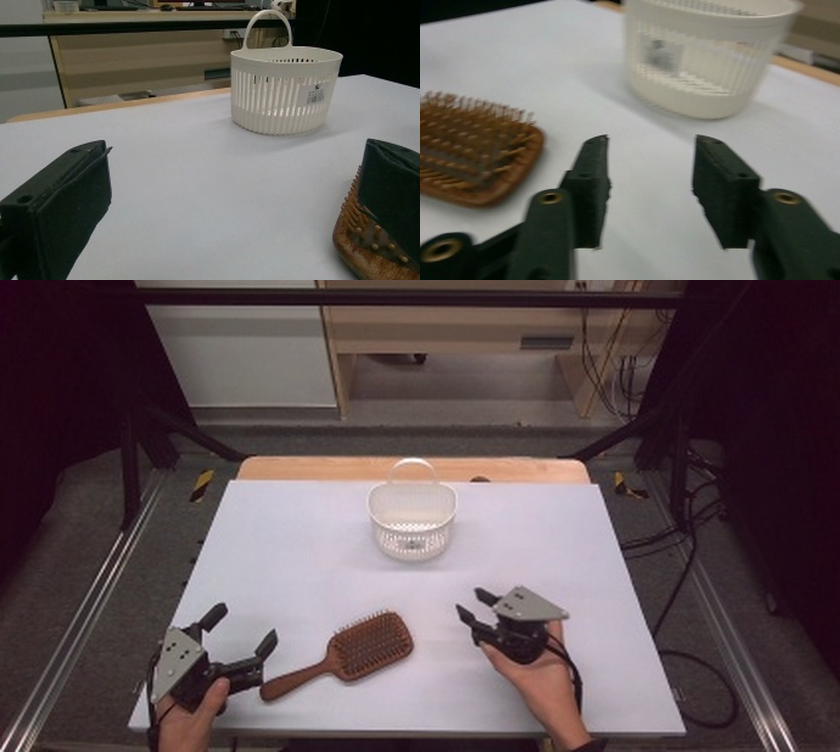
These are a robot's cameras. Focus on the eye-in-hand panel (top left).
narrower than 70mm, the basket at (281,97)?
No.
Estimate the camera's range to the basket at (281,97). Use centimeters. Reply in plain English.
From the viewpoint of this photo, the basket at (281,97) is 33.6cm away.
